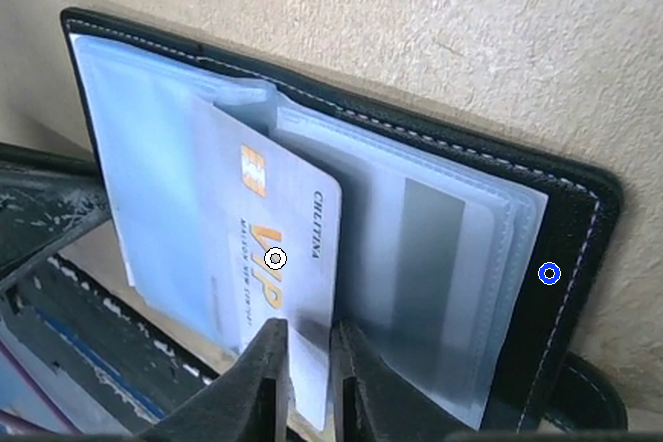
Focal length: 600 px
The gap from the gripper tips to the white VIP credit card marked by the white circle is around 0.021 m.
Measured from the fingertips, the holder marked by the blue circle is 0.061 m away.
